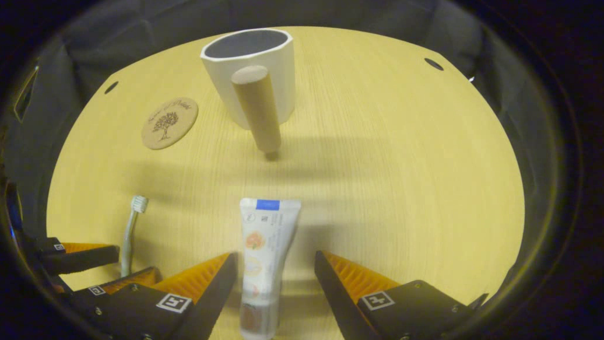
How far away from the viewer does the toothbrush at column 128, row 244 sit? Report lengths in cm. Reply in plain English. In this image, the depth of the toothbrush at column 128, row 244 is roughly 10.7 centimetres.
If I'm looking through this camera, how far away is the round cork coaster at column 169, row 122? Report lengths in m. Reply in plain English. Relative to the camera, the round cork coaster at column 169, row 122 sits at a depth of 0.160 metres.
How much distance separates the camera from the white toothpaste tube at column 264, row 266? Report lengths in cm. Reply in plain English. Looking through the camera, the white toothpaste tube at column 264, row 266 is about 11.0 centimetres away.
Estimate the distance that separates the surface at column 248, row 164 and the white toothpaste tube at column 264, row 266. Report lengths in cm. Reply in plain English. The vector from the surface at column 248, row 164 to the white toothpaste tube at column 264, row 266 has a length of 9.1 centimetres.
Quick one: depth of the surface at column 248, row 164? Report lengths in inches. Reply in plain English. The surface at column 248, row 164 sits 5.9 inches from the camera.
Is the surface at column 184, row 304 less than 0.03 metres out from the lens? No.
